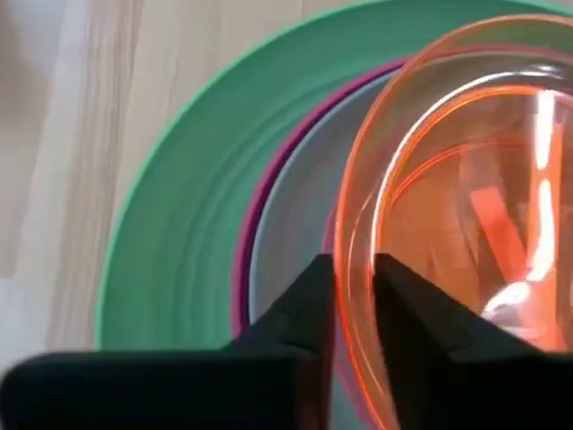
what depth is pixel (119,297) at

14.0 cm

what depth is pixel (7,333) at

18.1 cm

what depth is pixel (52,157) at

19.8 cm

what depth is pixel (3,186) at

19.8 cm

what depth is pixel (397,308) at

8.1 cm

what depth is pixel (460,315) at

6.9 cm

